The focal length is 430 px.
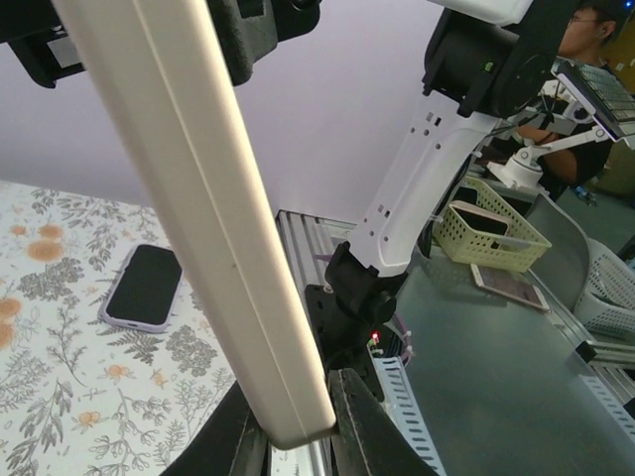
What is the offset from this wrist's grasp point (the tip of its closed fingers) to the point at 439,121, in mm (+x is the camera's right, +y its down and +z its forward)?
(118, -145, 318)

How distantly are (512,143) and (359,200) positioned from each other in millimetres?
845

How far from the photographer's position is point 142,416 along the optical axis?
0.410 meters

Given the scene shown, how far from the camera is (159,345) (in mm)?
483

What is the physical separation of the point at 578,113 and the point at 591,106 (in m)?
0.191

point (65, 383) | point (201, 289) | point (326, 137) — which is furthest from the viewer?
point (326, 137)

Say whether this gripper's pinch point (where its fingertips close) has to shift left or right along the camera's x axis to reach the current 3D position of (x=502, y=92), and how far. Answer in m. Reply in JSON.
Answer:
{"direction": "right", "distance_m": 0.157}

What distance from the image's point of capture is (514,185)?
1372 millimetres

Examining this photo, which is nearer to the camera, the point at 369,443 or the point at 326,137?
the point at 369,443

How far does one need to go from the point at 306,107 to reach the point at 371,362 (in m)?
0.419

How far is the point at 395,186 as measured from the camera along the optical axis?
0.450 meters

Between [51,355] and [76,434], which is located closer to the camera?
[76,434]

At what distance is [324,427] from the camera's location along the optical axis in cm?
6.9

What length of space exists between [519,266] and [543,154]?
2.025 feet

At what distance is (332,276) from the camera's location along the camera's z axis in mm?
517

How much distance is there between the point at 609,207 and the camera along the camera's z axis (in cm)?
425.8

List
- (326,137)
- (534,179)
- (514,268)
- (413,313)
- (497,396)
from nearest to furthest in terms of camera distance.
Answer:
(497,396) < (413,313) < (326,137) < (514,268) < (534,179)

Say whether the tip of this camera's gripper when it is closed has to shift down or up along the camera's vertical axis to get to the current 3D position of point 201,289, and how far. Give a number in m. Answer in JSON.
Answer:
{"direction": "up", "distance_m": 0.028}

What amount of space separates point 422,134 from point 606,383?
0.593 metres

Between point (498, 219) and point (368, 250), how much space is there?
1.923 feet

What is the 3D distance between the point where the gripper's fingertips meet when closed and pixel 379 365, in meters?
0.510

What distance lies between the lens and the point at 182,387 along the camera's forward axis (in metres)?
0.451

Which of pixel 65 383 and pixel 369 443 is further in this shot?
pixel 65 383

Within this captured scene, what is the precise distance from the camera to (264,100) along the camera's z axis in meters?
0.695

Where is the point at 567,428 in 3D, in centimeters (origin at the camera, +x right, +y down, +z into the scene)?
(34.4, 26.4, 61.0)

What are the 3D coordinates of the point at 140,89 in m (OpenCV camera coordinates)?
(-0.016, -0.013, 0.038)

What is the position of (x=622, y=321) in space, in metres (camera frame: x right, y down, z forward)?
(0.675, 0.186, 0.984)
